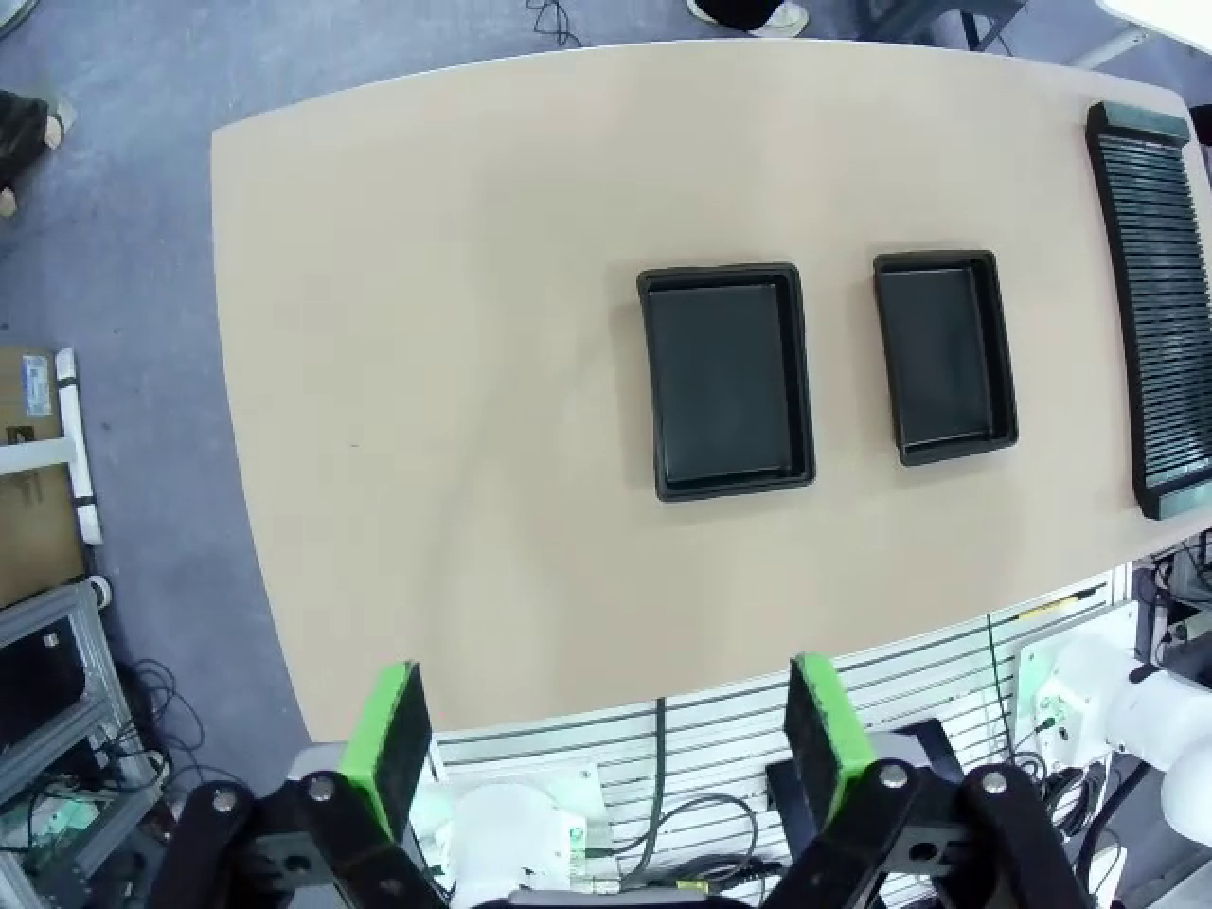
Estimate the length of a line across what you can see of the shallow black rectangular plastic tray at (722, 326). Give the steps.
Actual size ≈ 18.8 cm
Edge pixels: (718, 268), (737, 493)
Size in the image = sqrt((737 - 718)^2 + (493 - 268)^2) = 226 px
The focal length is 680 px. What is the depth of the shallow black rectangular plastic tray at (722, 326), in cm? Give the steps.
Depth = focal length * actual size / size in the image = 680 * 18.8 / 226 = 56.6 cm
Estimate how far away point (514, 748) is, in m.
0.74
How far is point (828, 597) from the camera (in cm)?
61.1
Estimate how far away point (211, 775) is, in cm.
149.0
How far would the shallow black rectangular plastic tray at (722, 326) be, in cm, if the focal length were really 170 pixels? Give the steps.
Depth = focal length * actual size / size in the image = 170 * 18.8 / 226 = 14.1 cm
